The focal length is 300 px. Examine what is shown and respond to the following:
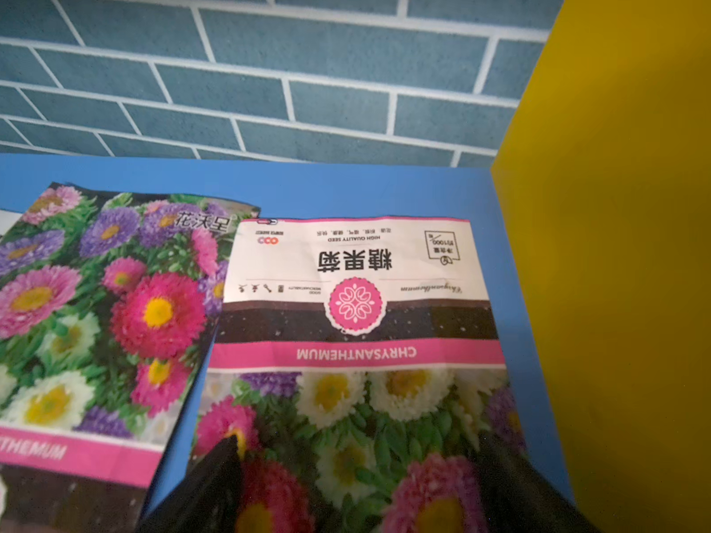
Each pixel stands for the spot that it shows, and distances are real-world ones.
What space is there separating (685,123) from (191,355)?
0.518ft

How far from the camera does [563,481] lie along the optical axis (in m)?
0.096

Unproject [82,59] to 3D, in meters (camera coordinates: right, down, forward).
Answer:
(-0.252, -0.178, 0.279)

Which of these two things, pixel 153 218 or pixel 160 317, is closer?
pixel 160 317

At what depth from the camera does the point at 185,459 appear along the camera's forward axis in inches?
3.84

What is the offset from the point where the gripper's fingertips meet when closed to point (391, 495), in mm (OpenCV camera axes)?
(12, 13, -2)

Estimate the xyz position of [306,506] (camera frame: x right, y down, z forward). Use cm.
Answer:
(-1.5, 6.9, 9.0)

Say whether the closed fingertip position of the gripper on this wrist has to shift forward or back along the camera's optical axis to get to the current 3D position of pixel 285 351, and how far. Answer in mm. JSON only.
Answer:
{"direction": "forward", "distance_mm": 21}

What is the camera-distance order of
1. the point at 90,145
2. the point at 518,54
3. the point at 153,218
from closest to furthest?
the point at 153,218
the point at 518,54
the point at 90,145

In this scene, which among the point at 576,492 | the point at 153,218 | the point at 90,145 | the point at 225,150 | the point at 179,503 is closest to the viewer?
the point at 179,503

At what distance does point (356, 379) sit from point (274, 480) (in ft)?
0.129

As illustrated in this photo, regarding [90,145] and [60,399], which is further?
[90,145]

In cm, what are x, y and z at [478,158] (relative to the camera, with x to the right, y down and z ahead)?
(11.1, -9.0, 27.5)

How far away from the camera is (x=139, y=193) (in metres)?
0.159

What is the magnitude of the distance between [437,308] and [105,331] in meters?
0.135

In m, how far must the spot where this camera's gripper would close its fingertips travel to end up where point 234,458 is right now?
0.038

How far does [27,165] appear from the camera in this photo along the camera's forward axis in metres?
0.171

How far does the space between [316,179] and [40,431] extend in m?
0.147

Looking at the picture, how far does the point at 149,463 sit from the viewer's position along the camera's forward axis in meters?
0.095

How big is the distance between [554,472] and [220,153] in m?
0.368

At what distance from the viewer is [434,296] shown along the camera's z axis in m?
0.128

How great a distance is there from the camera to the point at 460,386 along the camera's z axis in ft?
0.357

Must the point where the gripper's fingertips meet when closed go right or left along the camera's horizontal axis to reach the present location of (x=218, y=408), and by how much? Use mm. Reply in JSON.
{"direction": "left", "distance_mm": 47}

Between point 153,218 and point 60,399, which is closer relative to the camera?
point 60,399

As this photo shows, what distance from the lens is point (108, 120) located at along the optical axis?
0.330m

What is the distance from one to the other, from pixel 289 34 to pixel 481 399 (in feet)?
0.847

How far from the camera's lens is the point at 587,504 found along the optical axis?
0.088m
